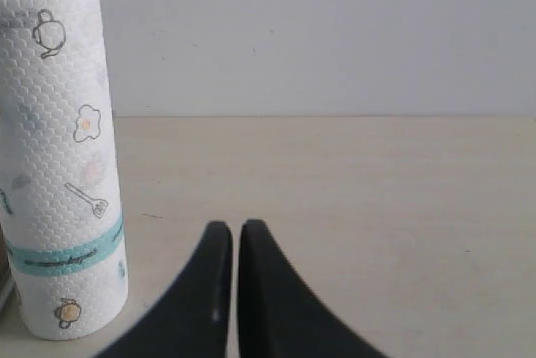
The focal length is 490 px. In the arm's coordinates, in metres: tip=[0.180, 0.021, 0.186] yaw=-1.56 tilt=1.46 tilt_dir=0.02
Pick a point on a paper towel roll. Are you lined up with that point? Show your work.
Paper towel roll: pixel (29, 30)
Spot straight below the gripper: below the picture
Error right in the picture ≈ -0.114 m
Error up in the picture ≈ 0.175 m
Picture right, in the arm's axes = (cos(yaw), sin(yaw)) = (cos(-1.56), sin(-1.56)) = (0.011, -1.000)
Picture up, in the arm's axes = (-sin(yaw), cos(yaw)) = (1.000, 0.011)
Move = error right × picture right + error up × picture up = -0.114 × (0.011, -1.000) + 0.175 × (1.000, 0.011) = (0.174, 0.116) m
Target = tip + move = (0.180, 0.021) + (0.174, 0.116) = (0.354, 0.137) m
Length of the move = √(0.174² + 0.116²) = 0.209 m
Lined up (within 0.02 m)? 0.209 ≥ 0.02, so no
